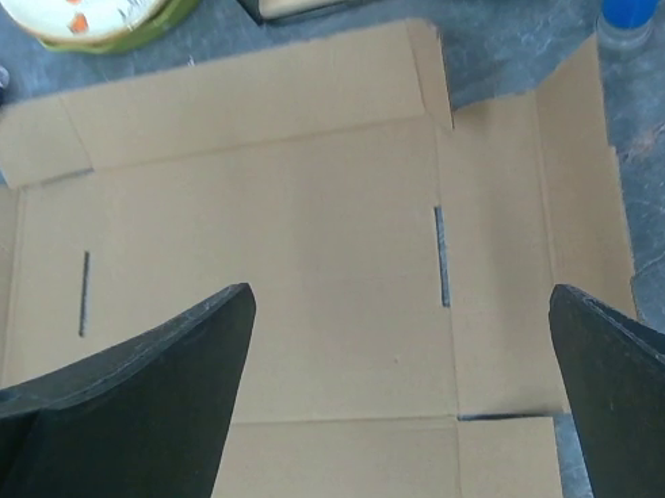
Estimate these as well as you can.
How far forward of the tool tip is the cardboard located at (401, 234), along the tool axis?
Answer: roughly 12.3 cm
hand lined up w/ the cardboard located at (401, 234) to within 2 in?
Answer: no
